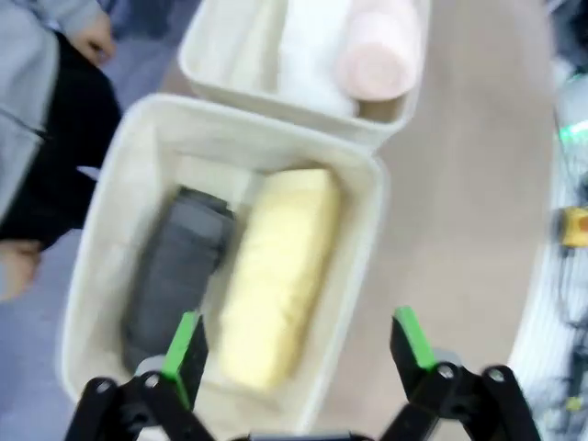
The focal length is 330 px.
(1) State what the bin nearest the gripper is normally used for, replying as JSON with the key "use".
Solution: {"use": "holding and storing items"}
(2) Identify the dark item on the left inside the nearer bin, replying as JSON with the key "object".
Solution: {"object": "dark grey rolled or folded cloth, likely a towel"}
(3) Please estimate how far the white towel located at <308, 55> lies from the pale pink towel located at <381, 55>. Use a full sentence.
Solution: The direct distance between the white towel located at <308, 55> and the pale pink towel located at <381, 55> works out to 0.082 m.
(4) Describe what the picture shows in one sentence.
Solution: A gripper with green-tipped fingers hovers over two pale bins of rolled or folded cloth-like items on a tan surface, with people partly visible at the left.
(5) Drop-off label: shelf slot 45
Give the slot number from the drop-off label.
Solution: Slot 45
